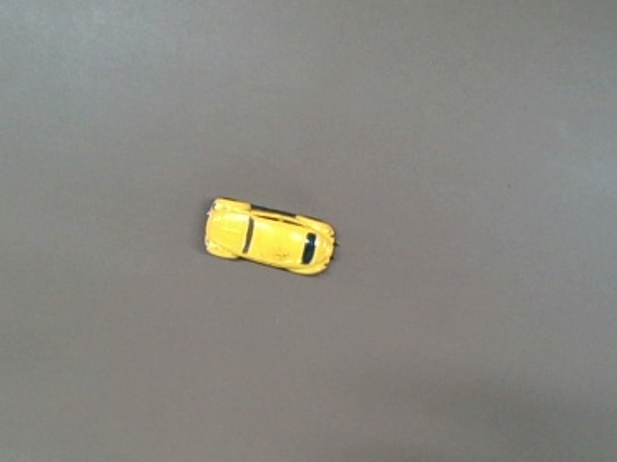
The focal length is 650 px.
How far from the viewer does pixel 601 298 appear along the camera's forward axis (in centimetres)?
55.0

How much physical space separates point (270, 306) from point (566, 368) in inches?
10.38

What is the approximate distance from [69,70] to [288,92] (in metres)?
0.18

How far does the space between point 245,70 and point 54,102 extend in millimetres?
162

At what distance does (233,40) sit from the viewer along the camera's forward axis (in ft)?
1.76

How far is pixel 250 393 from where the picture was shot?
562mm

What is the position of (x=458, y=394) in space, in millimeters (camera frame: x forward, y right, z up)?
(559, 132, -145)

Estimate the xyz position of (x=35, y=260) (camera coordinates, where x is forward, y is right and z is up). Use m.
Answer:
(0.553, -0.237, -0.026)

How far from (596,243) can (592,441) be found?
6.98 inches

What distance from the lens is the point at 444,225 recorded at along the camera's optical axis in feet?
1.79

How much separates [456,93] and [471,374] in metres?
0.24

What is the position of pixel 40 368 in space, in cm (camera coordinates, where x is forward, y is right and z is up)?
(56.2, -24.0, -12.3)

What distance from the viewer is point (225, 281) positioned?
55.4 centimetres

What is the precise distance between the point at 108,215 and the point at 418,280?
0.27 metres

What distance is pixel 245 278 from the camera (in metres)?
0.55

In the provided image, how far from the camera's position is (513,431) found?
1.842ft

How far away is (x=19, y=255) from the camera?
1.812 feet

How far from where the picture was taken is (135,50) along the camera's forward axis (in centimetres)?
53.7
